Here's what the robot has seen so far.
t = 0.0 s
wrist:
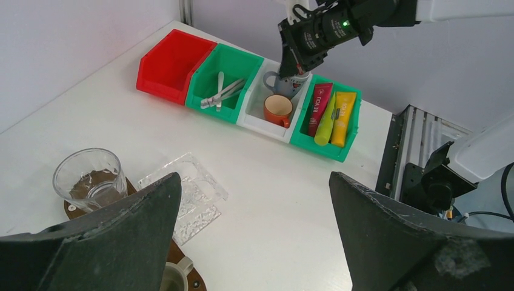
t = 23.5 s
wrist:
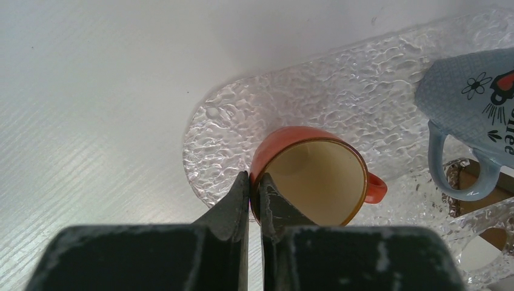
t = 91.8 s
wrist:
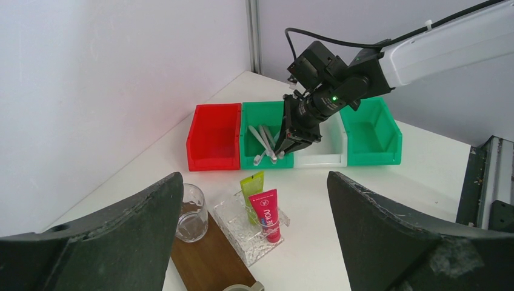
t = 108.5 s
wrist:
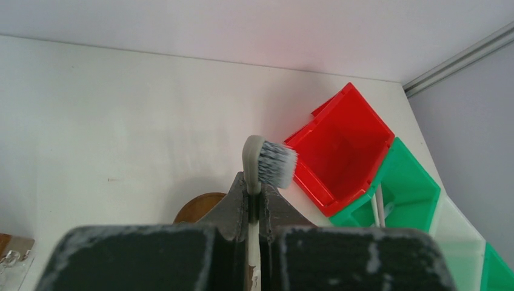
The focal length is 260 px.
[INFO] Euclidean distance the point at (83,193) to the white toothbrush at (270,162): 10 inches
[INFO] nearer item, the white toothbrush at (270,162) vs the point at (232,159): the white toothbrush at (270,162)
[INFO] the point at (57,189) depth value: 10 inches
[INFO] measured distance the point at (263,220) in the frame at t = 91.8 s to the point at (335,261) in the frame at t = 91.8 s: 6 inches
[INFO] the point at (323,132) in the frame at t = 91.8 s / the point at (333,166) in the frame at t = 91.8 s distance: 5 inches
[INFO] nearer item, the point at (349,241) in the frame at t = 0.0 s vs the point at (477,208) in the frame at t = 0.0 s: the point at (349,241) in the frame at t = 0.0 s
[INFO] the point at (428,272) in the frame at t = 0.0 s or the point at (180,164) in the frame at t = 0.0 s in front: the point at (428,272) in the frame at t = 0.0 s
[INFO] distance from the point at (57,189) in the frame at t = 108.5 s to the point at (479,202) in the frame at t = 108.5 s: 30 inches
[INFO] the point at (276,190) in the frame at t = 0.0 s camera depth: 20 inches
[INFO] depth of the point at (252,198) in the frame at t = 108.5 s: 4 inches
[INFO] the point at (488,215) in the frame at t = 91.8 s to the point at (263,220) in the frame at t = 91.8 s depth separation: 3 inches
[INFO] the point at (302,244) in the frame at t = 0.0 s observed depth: 18 inches
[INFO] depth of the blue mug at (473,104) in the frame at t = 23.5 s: 6 inches
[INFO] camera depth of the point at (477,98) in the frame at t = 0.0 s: 25 inches
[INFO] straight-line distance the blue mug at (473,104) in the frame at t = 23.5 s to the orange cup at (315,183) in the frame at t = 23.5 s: 4 inches
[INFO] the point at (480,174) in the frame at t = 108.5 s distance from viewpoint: 23 inches
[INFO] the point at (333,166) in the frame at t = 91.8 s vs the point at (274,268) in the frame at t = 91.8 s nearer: the point at (274,268) in the frame at t = 91.8 s
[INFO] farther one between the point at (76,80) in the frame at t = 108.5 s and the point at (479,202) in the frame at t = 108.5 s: the point at (479,202) in the frame at t = 108.5 s
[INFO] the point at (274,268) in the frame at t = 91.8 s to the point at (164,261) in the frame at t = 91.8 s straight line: 16 inches
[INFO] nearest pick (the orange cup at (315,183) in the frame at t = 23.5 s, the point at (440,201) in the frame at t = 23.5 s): the orange cup at (315,183) in the frame at t = 23.5 s
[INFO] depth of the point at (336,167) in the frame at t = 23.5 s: 6 inches
